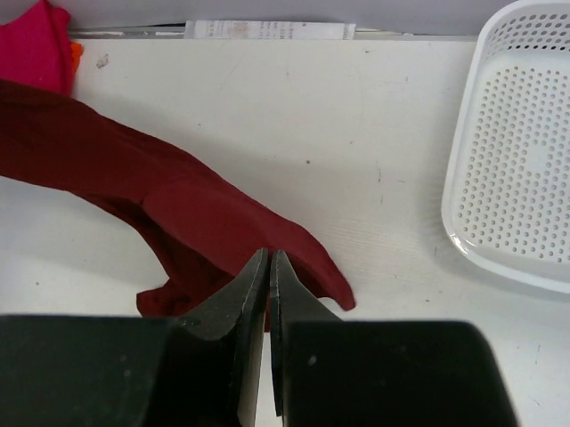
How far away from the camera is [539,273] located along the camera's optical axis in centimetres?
44.8

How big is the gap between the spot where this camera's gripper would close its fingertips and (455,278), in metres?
0.410

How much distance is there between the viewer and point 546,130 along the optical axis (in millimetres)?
481

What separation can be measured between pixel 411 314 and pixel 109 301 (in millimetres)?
484

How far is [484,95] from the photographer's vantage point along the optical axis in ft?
1.659

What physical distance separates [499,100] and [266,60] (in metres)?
0.372

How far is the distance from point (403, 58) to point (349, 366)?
2.003ft

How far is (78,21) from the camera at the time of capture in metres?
0.712

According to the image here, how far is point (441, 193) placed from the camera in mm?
499

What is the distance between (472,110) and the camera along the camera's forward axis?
506 millimetres

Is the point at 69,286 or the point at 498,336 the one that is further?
the point at 69,286

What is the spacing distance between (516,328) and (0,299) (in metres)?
0.848

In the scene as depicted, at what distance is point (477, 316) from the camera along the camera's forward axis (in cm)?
46.1

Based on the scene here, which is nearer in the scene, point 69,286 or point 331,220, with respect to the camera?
point 331,220

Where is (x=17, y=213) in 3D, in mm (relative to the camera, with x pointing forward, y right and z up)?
(665, -517, 9)

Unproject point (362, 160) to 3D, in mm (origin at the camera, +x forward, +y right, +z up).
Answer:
(533, 119, 89)

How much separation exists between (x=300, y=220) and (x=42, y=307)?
488 mm

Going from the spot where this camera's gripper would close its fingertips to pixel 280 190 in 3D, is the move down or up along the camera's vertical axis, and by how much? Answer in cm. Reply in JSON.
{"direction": "up", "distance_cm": 6.1}

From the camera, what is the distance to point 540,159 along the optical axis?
475mm

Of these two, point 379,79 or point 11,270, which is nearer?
point 379,79

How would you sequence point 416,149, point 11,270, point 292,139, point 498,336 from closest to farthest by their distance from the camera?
1. point 498,336
2. point 416,149
3. point 292,139
4. point 11,270

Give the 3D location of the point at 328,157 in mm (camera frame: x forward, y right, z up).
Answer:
(547, 67, 97)

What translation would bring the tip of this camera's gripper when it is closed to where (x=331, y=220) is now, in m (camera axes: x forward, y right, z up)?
(0.379, 0.076, 0.014)

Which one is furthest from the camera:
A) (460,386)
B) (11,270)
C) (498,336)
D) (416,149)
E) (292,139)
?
(11,270)

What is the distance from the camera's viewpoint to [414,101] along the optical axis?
53.2 cm

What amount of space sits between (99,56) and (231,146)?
360 millimetres

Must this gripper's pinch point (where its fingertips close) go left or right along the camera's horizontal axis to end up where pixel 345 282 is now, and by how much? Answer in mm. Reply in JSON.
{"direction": "right", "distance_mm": 92}
